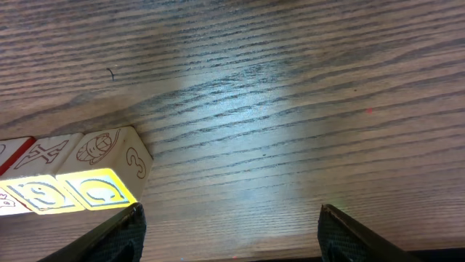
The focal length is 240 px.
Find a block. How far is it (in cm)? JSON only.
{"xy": [104, 172], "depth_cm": 10.7}
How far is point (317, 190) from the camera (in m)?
0.163
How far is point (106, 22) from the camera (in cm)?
9.4
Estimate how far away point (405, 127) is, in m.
0.128
